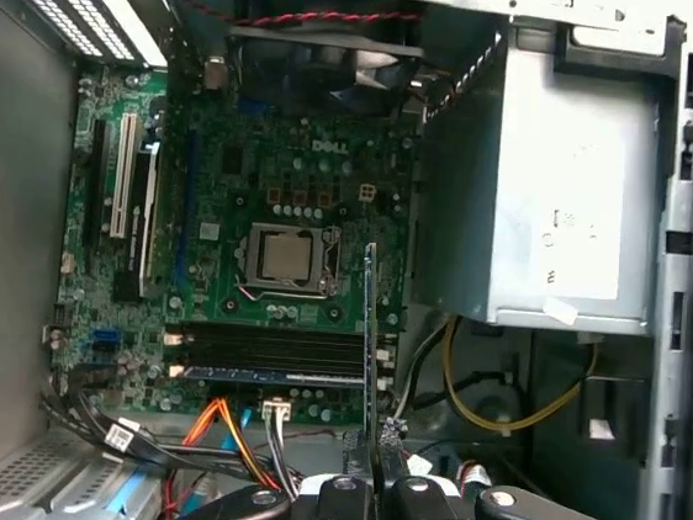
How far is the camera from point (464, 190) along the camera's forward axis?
0.274 metres

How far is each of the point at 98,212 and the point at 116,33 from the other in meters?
0.117

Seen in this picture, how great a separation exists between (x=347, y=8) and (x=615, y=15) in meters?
0.122

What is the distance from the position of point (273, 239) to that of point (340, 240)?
0.049 m

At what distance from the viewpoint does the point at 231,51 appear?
0.232 meters

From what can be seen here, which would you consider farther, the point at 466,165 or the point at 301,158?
the point at 301,158

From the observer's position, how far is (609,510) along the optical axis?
0.867 ft

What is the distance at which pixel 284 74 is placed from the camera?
0.276m

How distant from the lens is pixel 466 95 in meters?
0.283

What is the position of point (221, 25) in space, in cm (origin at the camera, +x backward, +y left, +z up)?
(-27.7, 7.2, 13.5)

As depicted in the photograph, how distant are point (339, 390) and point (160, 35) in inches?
10.20

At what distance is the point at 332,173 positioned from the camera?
361 millimetres

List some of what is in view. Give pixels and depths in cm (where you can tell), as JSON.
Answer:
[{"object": "installed stick", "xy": [282, 377], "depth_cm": 33.4}, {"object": "processor socket", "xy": [284, 256], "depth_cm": 35.0}, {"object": "ram", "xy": [370, 328]}]

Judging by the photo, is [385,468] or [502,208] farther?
[502,208]

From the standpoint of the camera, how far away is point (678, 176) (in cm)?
22.5

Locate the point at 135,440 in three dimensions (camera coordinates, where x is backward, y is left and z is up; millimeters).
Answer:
(-272, 119, -102)

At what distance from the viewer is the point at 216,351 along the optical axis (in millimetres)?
341

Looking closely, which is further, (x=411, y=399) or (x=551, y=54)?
(x=411, y=399)
